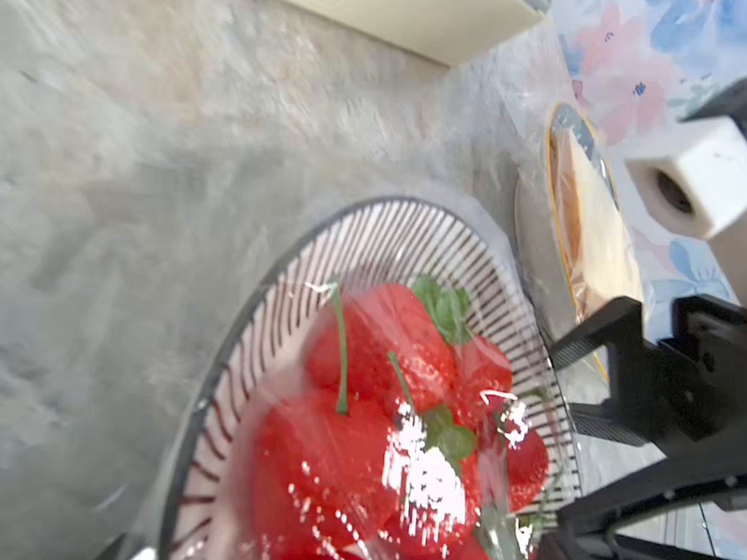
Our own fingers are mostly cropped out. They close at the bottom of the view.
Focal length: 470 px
How far ahead of the fingertips, in the direction they point, is the plastic wrap seen at x=371, y=472? A rough figure will do. Tell me briefly. Still 0.02 m.
